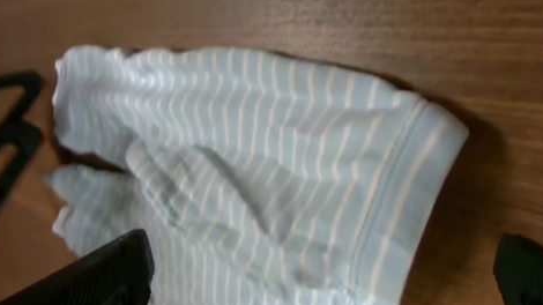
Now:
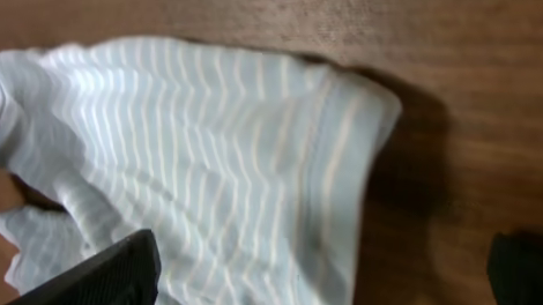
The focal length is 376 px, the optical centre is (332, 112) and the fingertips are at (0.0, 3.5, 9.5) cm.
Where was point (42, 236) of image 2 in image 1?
[94, 192]
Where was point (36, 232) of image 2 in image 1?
[89, 189]
